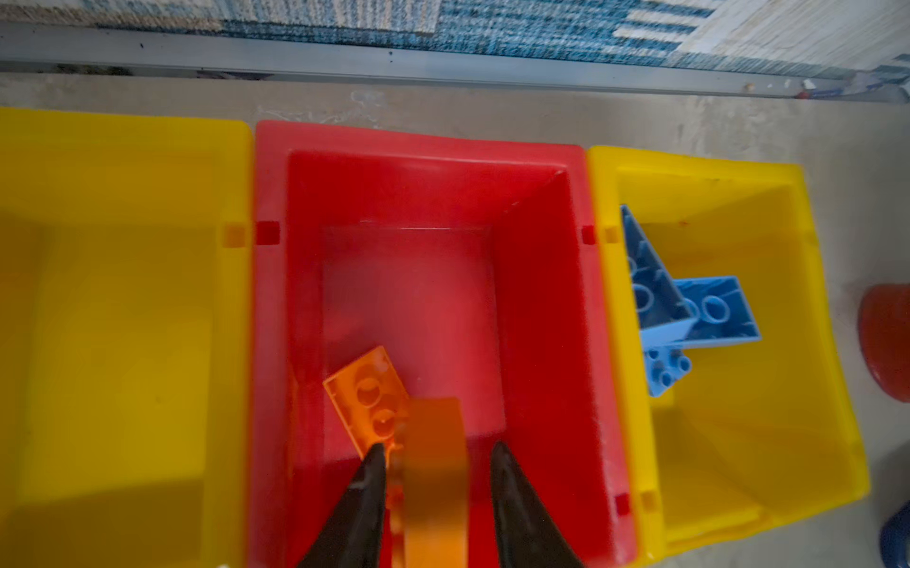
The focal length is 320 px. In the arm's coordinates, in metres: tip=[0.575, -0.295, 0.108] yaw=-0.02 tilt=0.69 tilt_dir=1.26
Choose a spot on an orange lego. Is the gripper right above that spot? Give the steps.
Orange lego: pixel (365, 389)
Spot straight below the gripper: (434, 457)
Gap right in the image ≈ -0.019 m
Gap up in the image ≈ 0.013 m
Image right, in the arm's axes = (cos(yaw), sin(yaw)) = (cos(-0.02), sin(-0.02)) = (1.000, -0.020)
Image up, in the arm's axes = (-sin(yaw), cos(yaw)) = (0.020, 1.000)
Move = gap right · image right + gap up · image up = -0.019 · (1.000, -0.020) + 0.013 · (0.020, 1.000) = (-0.019, 0.013) m
Goal = tip + move = (0.575, -0.295) + (-0.019, 0.013) = (0.556, -0.282) m
Distance to move = √((-0.019)² + 0.013²) = 0.023 m
Lined up (within 0.02 m)? 0.023 ≥ 0.02, so no
